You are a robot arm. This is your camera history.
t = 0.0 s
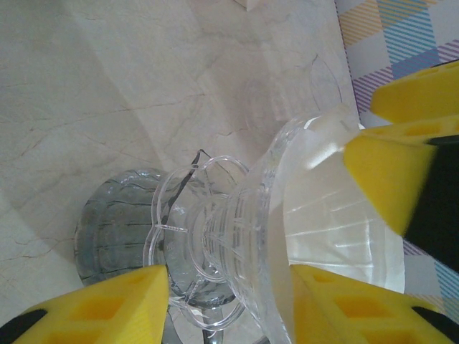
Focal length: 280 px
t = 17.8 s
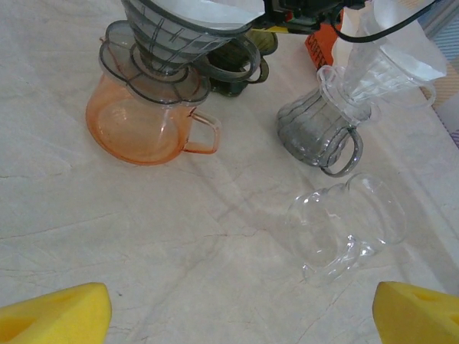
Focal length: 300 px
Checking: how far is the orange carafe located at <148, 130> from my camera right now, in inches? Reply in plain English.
I'd say 12.6 inches.
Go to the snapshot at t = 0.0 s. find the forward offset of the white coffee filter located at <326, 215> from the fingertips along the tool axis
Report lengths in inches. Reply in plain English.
2.0 inches or so.
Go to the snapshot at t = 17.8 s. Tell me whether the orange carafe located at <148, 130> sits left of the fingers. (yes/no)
yes
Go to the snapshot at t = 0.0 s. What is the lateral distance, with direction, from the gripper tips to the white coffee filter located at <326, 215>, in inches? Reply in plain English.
2.0 inches to the right.
